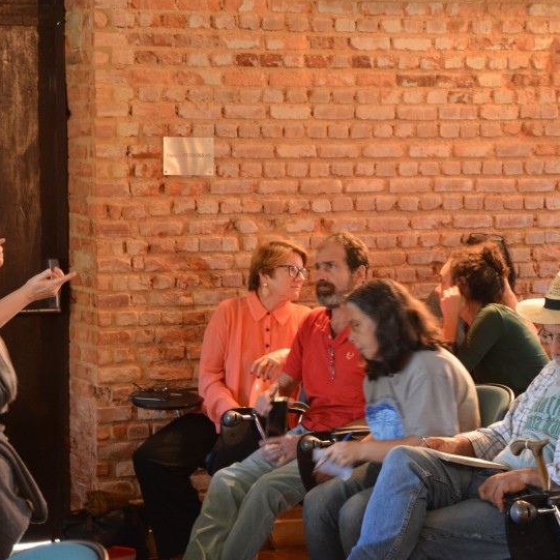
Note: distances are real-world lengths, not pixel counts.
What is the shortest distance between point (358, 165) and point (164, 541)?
199 centimetres

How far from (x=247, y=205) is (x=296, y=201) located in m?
0.24

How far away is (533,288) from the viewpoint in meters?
5.87

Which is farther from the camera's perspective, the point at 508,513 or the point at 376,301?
the point at 376,301

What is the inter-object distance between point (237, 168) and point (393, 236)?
853mm

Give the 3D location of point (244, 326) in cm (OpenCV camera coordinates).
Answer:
(-16, 21, 519)

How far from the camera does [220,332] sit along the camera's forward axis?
17.0 feet

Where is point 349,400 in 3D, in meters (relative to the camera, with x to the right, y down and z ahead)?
(0.28, 0.48, 4.65)

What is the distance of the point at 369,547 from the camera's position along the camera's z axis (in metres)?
3.64

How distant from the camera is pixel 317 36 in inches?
215

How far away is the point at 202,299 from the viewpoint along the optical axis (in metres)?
5.43

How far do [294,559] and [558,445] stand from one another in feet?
6.79

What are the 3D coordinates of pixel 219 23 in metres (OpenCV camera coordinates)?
(-0.27, -1.18, 5.32)

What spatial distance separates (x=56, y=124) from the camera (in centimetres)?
552

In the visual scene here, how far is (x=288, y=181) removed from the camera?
550cm

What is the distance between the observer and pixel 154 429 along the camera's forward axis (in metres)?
5.47

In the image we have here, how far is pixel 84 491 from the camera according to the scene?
5566 mm

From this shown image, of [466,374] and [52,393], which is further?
[52,393]

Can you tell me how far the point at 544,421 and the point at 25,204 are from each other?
280 cm

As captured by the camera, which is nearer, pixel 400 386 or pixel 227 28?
pixel 400 386

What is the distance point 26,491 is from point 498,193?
3350 mm

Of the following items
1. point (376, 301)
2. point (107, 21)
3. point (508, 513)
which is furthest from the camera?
point (107, 21)

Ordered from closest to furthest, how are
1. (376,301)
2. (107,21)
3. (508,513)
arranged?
1. (508,513)
2. (376,301)
3. (107,21)
